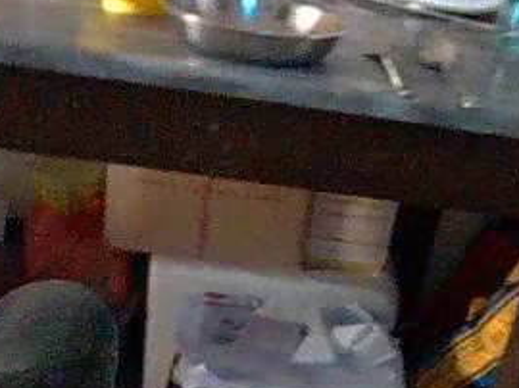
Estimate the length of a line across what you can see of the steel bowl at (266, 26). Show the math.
True size ≈ 13.1 cm
Endpoints: (170, 13), (339, 37)
Size in the image = √((339 - 170)² + (37 - 13)²) = 171 px
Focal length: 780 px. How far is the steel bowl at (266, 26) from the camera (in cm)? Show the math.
Depth = focal length · true size / size in the image = 780 · 13.1 / 171 = 59.8 cm
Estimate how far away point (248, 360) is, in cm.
103.6
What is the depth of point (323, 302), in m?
1.156
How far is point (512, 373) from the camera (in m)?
0.785
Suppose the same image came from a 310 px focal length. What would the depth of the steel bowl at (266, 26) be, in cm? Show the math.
Depth = focal length · true size / size in the image = 310 · 13.1 / 171 = 23.7 cm
